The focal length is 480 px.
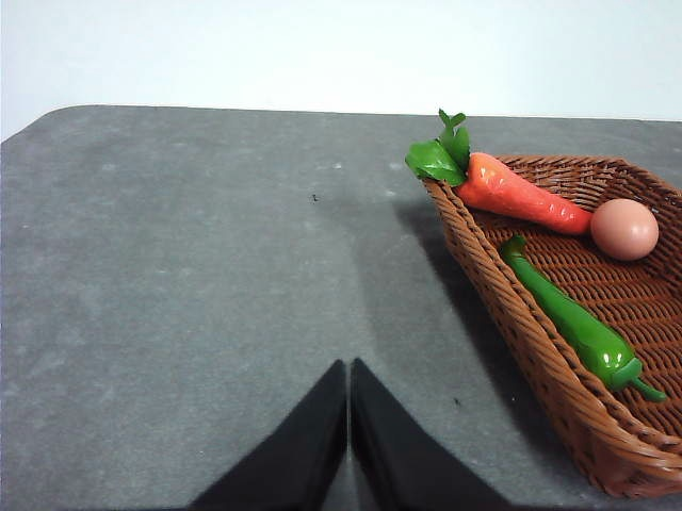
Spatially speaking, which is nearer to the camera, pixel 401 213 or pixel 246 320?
pixel 246 320

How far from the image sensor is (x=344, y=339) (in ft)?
0.998

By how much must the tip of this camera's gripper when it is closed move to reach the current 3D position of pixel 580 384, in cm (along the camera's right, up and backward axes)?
(9.2, -2.2, -7.2)

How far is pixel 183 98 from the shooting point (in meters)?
0.681

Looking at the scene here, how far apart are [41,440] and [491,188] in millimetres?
320

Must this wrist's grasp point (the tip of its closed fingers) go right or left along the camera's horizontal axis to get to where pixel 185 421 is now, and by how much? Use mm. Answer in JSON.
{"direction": "left", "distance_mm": 84}

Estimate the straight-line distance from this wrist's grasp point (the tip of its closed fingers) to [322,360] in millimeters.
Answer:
169

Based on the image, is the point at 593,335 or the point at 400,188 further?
the point at 400,188

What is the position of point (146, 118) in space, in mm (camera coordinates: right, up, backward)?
(-267, 181, -641)

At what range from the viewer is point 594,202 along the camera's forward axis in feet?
1.419

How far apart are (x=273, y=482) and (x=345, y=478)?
171 mm

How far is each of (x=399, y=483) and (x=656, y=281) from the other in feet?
1.171

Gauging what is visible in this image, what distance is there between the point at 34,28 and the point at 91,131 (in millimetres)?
166

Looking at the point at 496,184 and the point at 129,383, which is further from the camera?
the point at 496,184

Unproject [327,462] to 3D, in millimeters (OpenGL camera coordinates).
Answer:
(-4, -38, -88)

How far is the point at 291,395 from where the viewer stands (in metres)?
0.264

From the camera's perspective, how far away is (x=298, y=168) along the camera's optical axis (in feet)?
1.732

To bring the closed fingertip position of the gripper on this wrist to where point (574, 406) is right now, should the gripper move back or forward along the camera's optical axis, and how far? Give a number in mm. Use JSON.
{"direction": "forward", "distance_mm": 65}

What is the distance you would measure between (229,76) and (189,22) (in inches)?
3.12

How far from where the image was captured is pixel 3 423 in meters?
0.239

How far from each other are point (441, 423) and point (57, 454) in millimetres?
187

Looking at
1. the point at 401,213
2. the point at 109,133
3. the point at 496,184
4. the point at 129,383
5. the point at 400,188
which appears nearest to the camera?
the point at 129,383

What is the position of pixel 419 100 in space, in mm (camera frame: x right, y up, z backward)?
(103, 229, -713)

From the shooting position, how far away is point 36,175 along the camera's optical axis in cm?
47.8

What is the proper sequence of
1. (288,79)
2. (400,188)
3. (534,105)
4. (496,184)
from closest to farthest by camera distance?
(496,184) → (400,188) → (288,79) → (534,105)

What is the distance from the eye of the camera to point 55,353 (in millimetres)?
280

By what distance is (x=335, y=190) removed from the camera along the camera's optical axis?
488 millimetres
